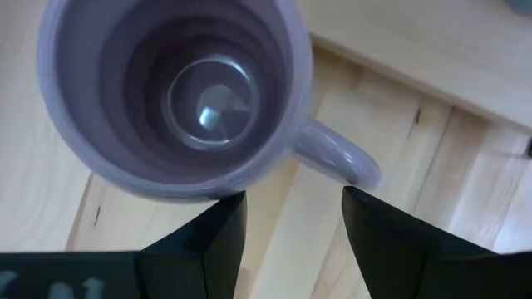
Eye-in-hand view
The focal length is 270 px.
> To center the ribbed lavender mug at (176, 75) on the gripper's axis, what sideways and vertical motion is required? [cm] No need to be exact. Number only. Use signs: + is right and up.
-6, 5
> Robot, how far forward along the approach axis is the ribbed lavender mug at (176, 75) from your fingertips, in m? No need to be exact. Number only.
0.04
